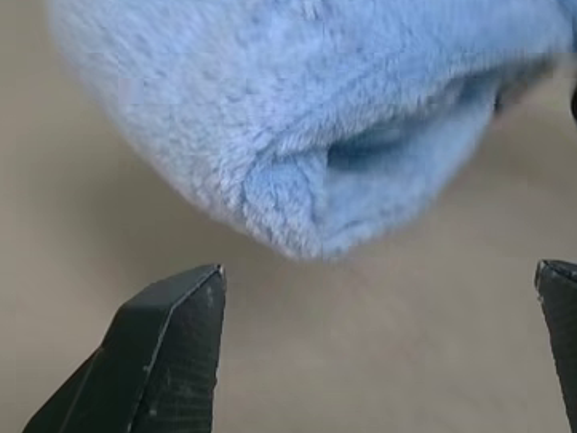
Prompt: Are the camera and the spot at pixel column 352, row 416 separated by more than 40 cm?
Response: No

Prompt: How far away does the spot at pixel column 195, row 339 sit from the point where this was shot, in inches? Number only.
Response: 3.4

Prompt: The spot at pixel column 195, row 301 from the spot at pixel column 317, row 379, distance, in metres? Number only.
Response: 0.168

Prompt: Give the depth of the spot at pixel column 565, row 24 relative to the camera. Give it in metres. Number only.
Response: 0.167

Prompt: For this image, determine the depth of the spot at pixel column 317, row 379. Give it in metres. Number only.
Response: 0.247

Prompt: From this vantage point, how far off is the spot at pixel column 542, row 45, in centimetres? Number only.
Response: 16.0

